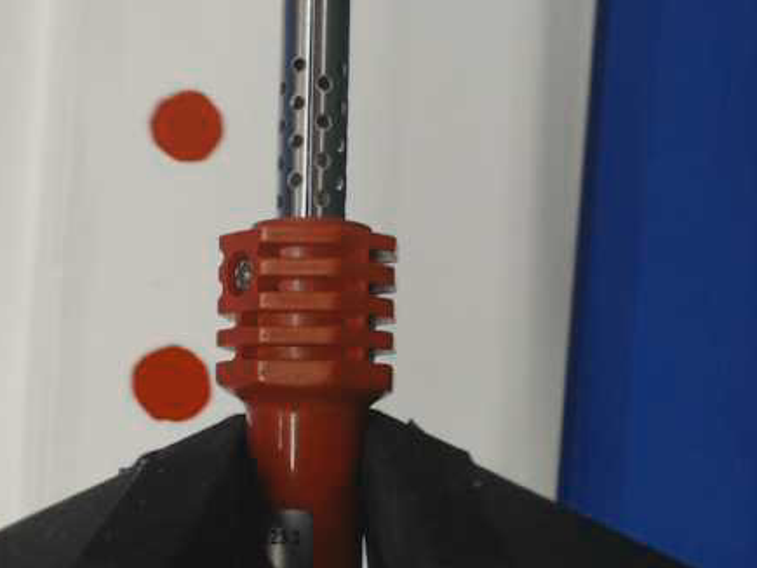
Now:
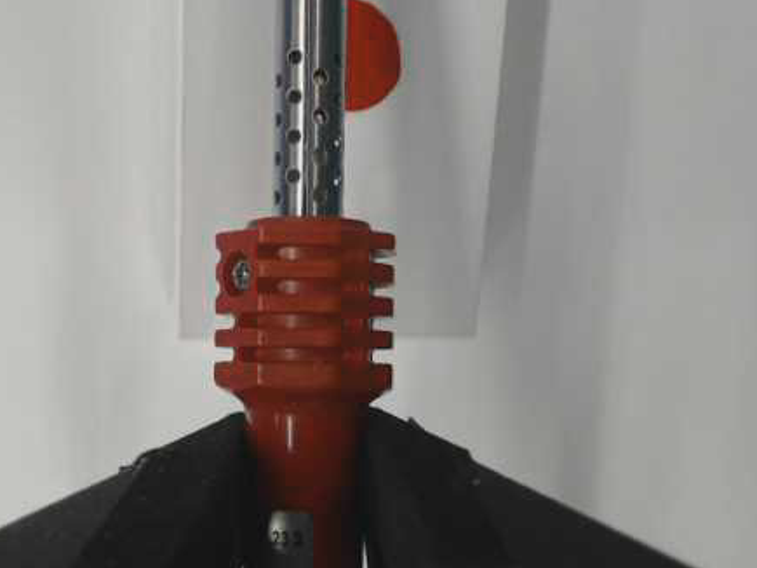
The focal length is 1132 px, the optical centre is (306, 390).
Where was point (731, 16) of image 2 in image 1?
[455, 353]
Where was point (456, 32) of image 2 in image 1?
hidden
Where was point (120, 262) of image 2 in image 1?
[2, 521]
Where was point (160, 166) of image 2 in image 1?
[37, 449]
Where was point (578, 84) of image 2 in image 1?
hidden
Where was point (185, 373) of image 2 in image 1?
out of view
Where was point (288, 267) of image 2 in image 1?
moved
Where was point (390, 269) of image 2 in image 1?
on the gripper
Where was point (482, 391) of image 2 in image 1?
out of view
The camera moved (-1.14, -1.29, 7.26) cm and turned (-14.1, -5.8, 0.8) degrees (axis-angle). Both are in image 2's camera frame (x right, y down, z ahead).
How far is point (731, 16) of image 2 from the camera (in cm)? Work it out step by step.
In image 1: (455, 353)
Lens distortion: small
With the camera's turn undone = (455, 353) rotated by (14.1, 5.8, -0.8) degrees = (580, 59)
Disparity in x = 580 - 731 = -151 px
Pixels from centre = 580 - 306 = 274 px
Depth = (focal length * move right - pixels from centre * move ahead) / disparity = (1132 * (-1.14) - 274 * 7.26) / (-151) = (-1290.48 - 1989.24) / (-151) = -3279.72 / (-151) = 21.7 cm
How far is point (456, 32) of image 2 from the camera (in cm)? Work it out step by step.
In image 1: hidden, so can't triangulate
Estimated depth ~ 19.5 cm
